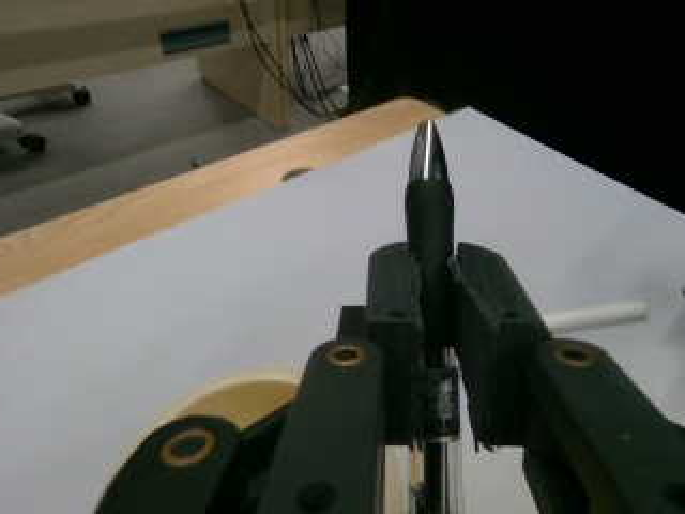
Tell which is farther away: the point at <292, 189> or the point at <56, 185>. The point at <56, 185>.
what is distance of the point at <88, 315> to the camera 332 mm.
camera to the point at <138, 309> distance pls 336 mm.
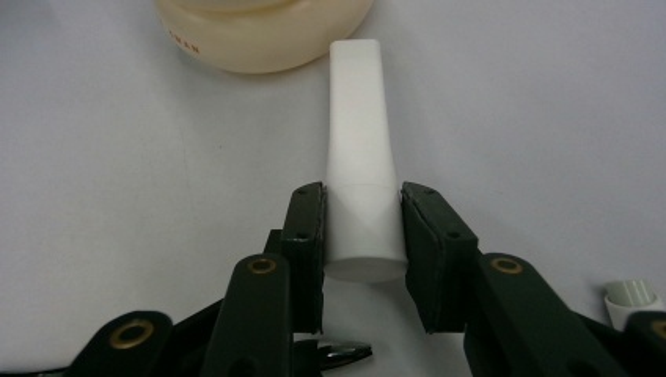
Tell which is farther away: the point at <19, 322> or the point at <442, 321>. The point at <19, 322>.
what is distance of the point at <556, 124> to the camera 131 mm.
camera to the point at <247, 357> distance pls 47 mm.
